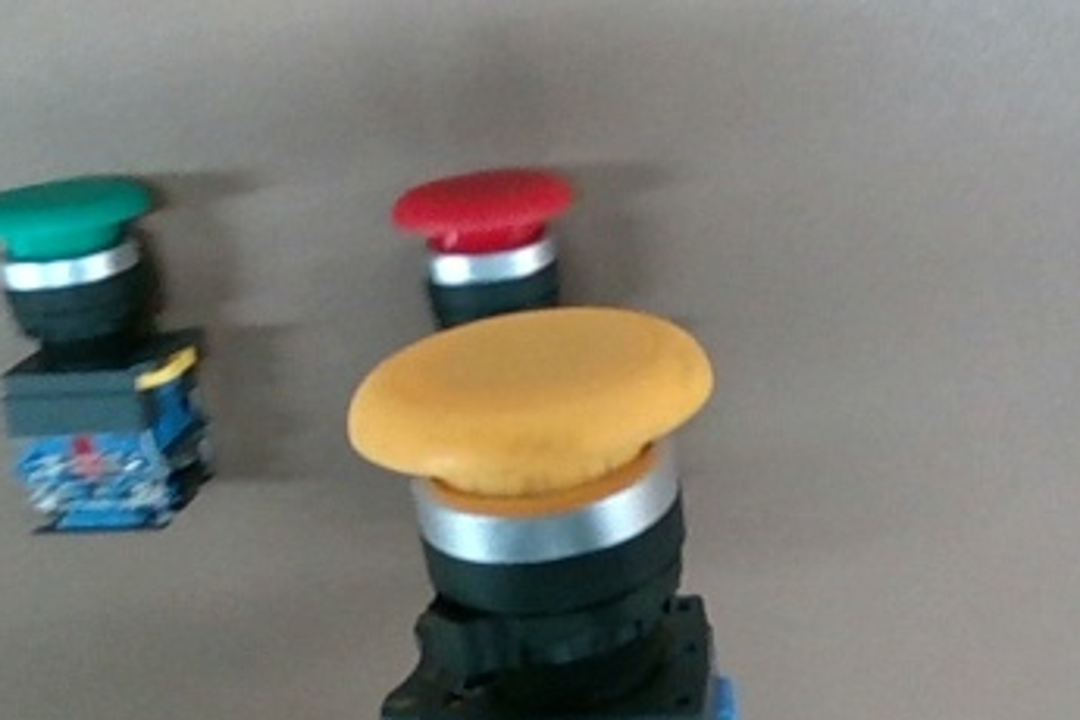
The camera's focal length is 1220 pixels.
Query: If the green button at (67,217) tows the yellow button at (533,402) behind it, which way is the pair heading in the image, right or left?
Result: left
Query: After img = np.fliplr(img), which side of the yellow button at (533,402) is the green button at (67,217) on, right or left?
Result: right
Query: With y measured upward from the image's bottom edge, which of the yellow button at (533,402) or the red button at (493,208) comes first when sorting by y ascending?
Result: the yellow button
